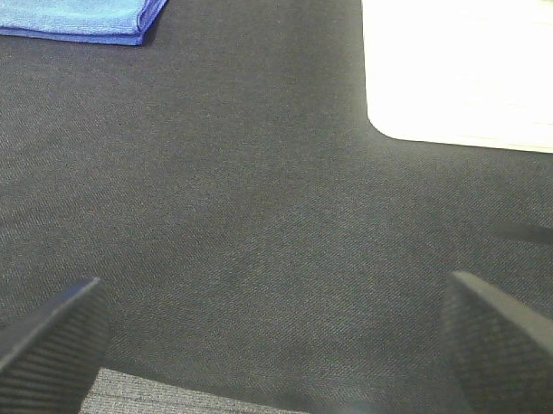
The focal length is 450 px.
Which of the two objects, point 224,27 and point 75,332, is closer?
point 75,332

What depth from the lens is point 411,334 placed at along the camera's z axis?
0.999ft

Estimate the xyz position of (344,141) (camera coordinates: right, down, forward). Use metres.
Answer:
(0.058, -0.056, 0.384)

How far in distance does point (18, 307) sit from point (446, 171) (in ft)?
1.092

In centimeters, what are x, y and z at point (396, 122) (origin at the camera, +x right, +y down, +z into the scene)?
(10.1, -7.1, 38.1)

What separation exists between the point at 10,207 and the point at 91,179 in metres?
0.062

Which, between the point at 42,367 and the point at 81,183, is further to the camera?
the point at 81,183

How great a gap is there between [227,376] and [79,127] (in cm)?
24.5

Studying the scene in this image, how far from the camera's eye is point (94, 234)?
340 mm

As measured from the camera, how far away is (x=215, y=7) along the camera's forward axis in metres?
0.471

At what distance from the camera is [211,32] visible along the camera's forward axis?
451 millimetres

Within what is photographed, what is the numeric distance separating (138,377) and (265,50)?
1.017 feet

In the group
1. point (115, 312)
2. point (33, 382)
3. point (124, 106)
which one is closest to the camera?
point (33, 382)

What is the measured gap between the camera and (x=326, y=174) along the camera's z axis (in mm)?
368

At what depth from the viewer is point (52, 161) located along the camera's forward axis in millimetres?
373

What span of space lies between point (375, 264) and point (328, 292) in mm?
40

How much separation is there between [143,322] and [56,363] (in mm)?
229

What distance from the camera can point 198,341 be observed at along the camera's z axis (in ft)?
0.989

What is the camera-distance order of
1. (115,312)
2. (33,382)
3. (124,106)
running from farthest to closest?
(124,106)
(115,312)
(33,382)

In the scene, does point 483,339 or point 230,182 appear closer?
point 483,339

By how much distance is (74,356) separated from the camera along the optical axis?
3.72 inches

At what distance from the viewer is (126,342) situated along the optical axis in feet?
0.988

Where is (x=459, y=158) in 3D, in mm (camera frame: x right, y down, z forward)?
(151, -40, 376)
